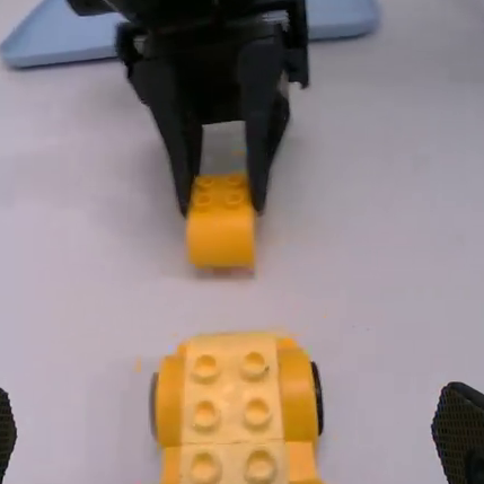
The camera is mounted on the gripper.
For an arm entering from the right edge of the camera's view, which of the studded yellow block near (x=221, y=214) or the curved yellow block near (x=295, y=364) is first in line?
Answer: the curved yellow block
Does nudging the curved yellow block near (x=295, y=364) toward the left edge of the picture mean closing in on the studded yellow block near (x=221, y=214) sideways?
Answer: yes
